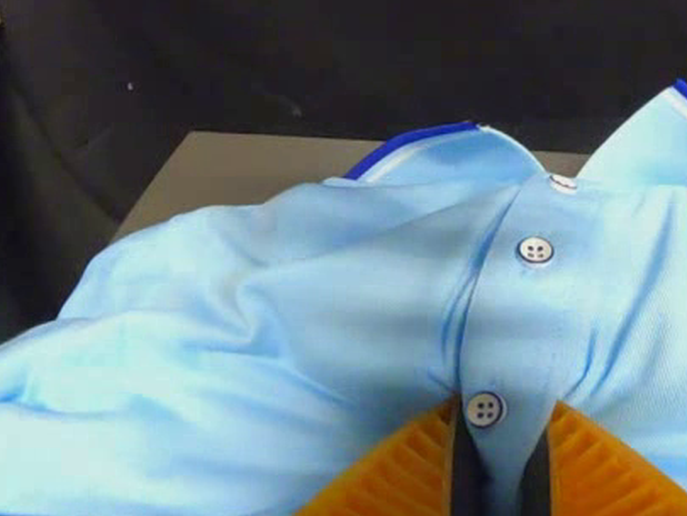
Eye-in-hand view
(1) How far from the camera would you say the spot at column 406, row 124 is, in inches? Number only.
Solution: 29.3
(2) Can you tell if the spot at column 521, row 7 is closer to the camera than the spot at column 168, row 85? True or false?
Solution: true
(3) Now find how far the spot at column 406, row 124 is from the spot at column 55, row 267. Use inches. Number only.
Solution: 25.3
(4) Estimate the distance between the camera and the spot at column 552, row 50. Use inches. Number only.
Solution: 23.1
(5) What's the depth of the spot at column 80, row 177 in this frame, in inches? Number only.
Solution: 32.4
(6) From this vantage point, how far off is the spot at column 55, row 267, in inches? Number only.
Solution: 33.9
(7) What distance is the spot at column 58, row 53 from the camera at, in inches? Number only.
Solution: 27.7
